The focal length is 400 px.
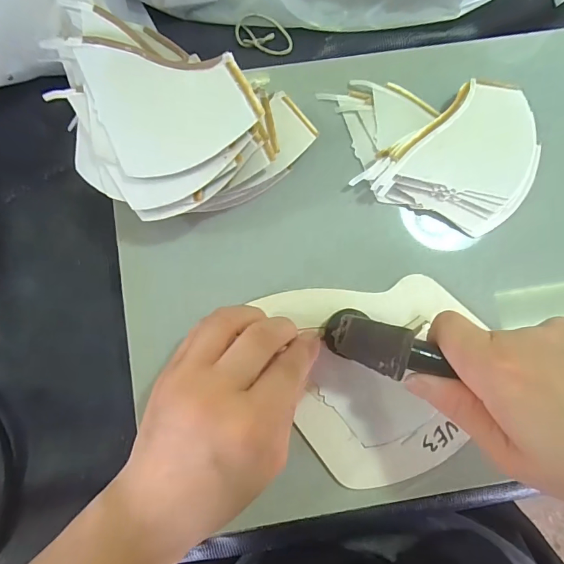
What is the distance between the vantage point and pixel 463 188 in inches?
9.92

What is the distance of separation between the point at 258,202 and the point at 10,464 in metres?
0.228

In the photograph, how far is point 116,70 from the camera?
0.711 ft

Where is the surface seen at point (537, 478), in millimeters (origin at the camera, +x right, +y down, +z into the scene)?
(106, 81, 167)

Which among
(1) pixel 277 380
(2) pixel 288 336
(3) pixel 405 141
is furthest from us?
(3) pixel 405 141

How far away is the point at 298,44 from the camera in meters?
0.298

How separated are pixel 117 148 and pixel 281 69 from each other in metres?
0.133

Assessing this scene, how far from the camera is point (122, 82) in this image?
21.7cm

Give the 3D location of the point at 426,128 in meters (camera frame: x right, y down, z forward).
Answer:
(0.091, -0.096, 0.255)

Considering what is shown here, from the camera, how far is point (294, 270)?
0.843ft

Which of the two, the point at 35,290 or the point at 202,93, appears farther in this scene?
the point at 35,290

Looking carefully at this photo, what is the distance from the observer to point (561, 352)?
175mm

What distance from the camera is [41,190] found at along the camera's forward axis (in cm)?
27.9

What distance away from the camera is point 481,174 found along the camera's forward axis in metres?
0.253

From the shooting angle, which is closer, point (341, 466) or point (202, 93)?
point (202, 93)

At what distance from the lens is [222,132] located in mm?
211

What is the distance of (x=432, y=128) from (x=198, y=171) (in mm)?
148

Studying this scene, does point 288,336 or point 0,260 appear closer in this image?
point 288,336

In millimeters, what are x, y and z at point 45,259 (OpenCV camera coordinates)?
(-162, -15, 274)

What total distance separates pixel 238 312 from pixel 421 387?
100 mm

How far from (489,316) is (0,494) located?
0.323 metres

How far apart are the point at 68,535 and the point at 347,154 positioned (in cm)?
26.8

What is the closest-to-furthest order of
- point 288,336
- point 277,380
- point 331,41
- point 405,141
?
point 277,380 < point 288,336 < point 405,141 < point 331,41
